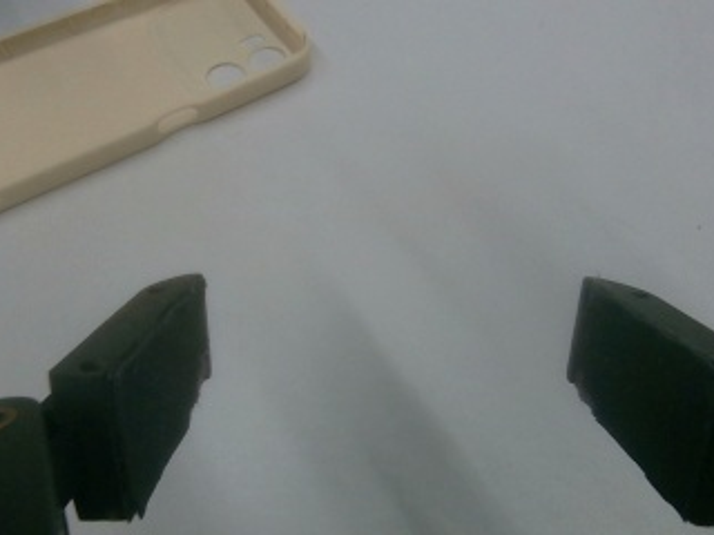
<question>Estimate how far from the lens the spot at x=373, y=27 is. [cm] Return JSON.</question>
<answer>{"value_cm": 23.7}</answer>
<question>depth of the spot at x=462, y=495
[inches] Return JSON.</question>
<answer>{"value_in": 5.9}</answer>
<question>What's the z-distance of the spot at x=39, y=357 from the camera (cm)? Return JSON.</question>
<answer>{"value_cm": 15.8}</answer>
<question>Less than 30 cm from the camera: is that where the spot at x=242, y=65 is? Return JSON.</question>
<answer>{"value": true}</answer>
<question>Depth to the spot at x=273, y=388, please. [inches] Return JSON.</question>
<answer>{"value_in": 6.3}</answer>
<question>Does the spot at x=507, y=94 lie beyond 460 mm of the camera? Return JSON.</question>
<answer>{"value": false}</answer>
